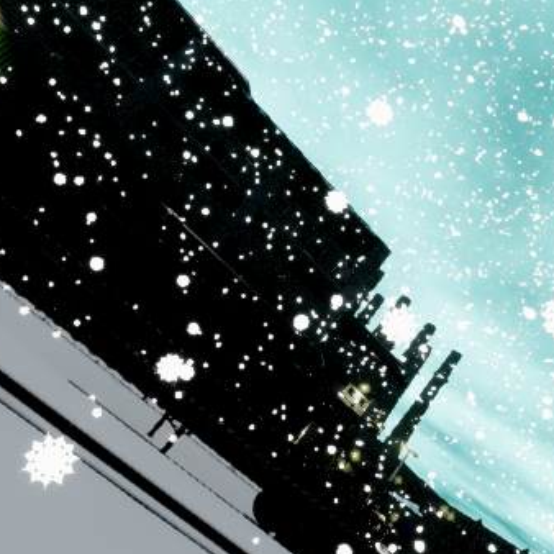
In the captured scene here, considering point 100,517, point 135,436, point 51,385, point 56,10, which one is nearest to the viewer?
point 100,517

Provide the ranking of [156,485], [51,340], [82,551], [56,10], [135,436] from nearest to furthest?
[82,551]
[156,485]
[135,436]
[51,340]
[56,10]

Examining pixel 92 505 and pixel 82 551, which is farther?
pixel 92 505

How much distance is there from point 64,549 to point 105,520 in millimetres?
1529

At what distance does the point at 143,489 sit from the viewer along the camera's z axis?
29.1 feet

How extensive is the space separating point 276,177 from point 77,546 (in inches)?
1025

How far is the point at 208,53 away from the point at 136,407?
20.0m

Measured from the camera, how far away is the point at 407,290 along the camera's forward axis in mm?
7358

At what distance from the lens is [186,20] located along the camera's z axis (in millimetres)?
29212

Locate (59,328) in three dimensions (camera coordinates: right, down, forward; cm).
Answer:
(-720, 169, 1828)

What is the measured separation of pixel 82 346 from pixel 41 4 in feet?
59.3

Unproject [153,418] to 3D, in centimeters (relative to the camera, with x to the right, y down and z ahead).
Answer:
(-396, 459, 1763)

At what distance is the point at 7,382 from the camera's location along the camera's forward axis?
8.18 meters

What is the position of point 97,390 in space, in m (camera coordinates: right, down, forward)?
(-5.07, 3.23, 15.59)

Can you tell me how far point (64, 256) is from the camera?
26.9 m

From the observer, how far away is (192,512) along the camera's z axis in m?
9.12

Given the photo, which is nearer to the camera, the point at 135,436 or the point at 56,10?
the point at 135,436

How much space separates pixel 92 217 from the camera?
5512 mm

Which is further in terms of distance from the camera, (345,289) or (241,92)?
(345,289)

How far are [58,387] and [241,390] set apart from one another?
592 inches

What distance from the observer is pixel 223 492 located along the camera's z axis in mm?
16715

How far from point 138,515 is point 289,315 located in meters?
23.1

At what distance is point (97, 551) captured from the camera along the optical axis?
19.1 ft
